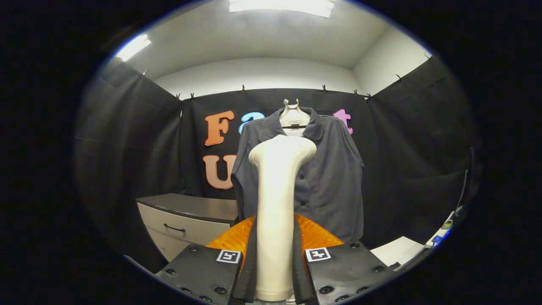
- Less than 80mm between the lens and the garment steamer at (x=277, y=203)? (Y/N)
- N.
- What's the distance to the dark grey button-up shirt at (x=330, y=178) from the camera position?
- 435mm.
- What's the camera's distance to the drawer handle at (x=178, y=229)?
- 383mm.
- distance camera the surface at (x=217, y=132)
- 1125mm.
